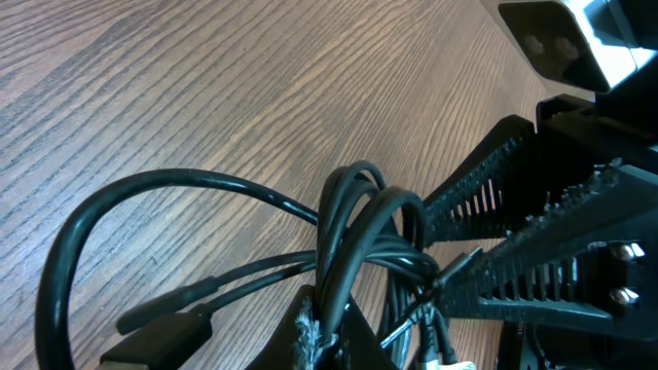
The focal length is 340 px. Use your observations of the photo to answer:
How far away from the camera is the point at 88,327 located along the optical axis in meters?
0.189

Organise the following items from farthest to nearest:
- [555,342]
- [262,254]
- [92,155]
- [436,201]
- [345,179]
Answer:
[555,342] > [262,254] > [92,155] > [436,201] > [345,179]

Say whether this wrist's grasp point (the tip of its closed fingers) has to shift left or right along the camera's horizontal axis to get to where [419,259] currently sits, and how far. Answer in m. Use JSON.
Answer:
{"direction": "right", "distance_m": 0.035}

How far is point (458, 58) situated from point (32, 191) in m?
0.551

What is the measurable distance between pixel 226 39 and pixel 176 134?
109 mm

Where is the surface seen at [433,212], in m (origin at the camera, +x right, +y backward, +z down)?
(0.051, -0.164, 0.013)

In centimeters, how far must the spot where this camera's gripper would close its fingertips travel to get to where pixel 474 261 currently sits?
6.3

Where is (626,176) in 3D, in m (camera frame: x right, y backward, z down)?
(0.095, -0.106, -0.003)

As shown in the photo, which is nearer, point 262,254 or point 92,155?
point 92,155

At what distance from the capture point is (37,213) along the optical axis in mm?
192

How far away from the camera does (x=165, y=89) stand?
0.256 meters

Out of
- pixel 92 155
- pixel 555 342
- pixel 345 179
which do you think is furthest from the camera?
pixel 555 342

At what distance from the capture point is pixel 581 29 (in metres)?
0.105

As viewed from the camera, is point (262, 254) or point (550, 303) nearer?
point (550, 303)

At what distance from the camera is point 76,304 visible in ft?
0.620

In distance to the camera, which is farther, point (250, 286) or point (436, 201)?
point (250, 286)

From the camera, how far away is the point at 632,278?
114mm

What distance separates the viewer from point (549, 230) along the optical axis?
4.46 inches

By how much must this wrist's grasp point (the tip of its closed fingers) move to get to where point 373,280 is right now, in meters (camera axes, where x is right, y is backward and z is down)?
(0.042, -0.215, 0.054)

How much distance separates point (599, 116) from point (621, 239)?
64mm

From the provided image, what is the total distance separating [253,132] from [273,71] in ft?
0.238

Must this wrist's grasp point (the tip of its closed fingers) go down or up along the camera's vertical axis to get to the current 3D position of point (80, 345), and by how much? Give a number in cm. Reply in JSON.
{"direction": "down", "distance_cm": 5.6}

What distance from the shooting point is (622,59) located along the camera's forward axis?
0.342 ft

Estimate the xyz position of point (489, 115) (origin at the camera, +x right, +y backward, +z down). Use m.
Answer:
(0.258, -0.536, -0.113)

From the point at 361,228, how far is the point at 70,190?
7.79 inches

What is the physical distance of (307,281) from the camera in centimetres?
27.3
